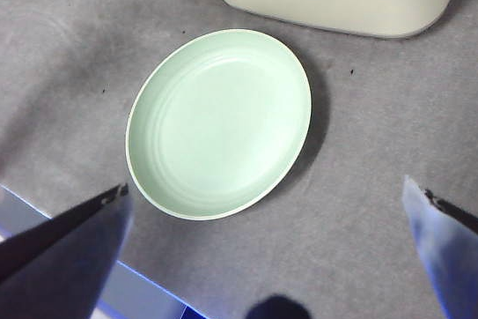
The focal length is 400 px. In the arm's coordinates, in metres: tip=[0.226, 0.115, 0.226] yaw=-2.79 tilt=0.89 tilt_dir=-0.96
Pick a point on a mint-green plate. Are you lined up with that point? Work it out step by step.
Mint-green plate: pixel (219, 123)
Spot straight below the gripper: (351, 272)
Error right in the picture: about -0.121 m
Error up in the picture: about 0.144 m
Picture right, in the arm's axes = (cos(yaw), sin(yaw)) = (cos(-2.79), sin(-2.79)) = (-0.939, -0.344)
Picture up, in the arm's axes = (-sin(yaw), cos(yaw)) = (0.344, -0.939)
Move = error right * picture right + error up * picture up = -0.121 * (-0.939, -0.344) + 0.144 * (0.344, -0.939) = (0.163, -0.094) m
Target = tip + move = (0.226, 0.115) + (0.163, -0.094) = (0.389, 0.021) m
Length of the move = sqrt(0.163^2 + (-0.094)^2) = 0.188 m
Lined up (within 0.02 m)? 0.188 >= 0.02, so no
